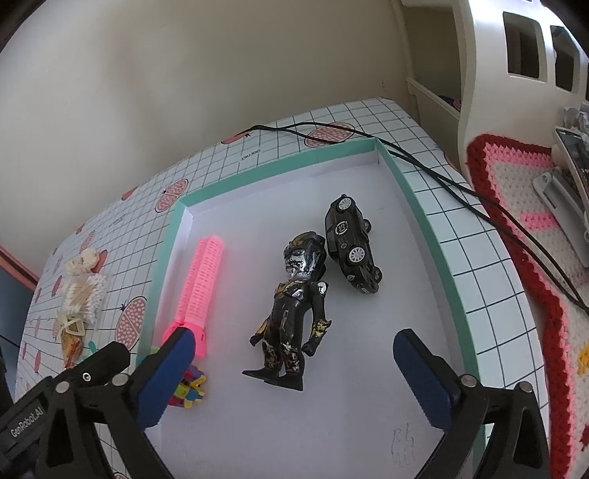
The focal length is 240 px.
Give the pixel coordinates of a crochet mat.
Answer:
(521, 217)

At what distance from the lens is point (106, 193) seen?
21.52 inches

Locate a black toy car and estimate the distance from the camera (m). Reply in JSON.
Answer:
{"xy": [349, 245], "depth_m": 0.145}

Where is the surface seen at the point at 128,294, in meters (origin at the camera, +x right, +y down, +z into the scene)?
(-0.209, 0.065, 0.242)

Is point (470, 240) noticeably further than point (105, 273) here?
No

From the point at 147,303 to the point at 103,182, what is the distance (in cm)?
58.3

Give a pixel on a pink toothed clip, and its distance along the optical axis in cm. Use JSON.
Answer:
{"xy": [204, 288], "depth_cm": 18.0}

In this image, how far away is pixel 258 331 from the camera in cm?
15.3

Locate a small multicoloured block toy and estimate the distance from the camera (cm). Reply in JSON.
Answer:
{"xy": [189, 389], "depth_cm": 13.1}

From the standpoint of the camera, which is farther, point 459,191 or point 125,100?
point 125,100

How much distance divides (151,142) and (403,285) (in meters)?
0.58

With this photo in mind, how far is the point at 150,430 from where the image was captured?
0.13 meters

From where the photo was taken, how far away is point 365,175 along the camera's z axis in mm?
221

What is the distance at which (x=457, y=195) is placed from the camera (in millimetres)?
175

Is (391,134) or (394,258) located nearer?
(394,258)

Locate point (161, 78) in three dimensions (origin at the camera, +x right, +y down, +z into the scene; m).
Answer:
(-0.264, -0.333, 0.347)

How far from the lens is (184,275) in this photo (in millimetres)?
220

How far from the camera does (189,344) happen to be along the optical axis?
0.305ft

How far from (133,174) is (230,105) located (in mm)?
325

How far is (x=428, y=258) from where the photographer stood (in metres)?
0.14

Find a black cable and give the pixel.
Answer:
(443, 179)

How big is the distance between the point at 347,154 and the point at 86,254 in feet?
1.50
